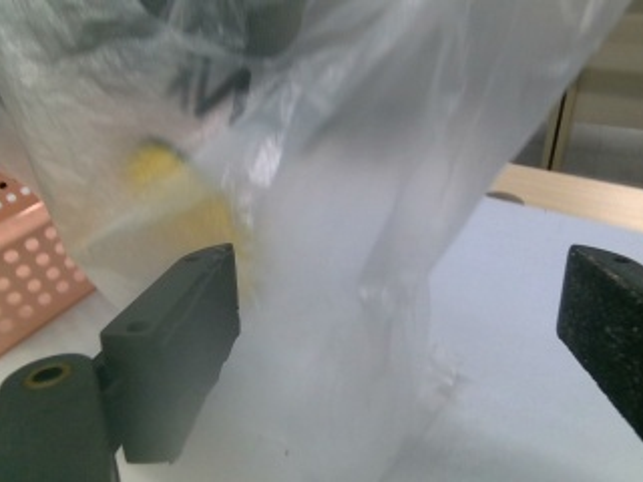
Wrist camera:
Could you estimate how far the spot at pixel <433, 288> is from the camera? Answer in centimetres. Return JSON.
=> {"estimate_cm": 32.8}
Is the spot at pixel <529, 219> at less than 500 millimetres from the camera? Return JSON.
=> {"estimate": true}
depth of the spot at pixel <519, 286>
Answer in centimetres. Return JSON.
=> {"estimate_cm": 31.4}
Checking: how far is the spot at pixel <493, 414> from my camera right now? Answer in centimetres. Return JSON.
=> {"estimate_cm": 24.9}
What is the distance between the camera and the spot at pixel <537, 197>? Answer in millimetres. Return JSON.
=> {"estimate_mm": 433}
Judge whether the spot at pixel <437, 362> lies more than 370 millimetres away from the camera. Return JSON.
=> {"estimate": false}
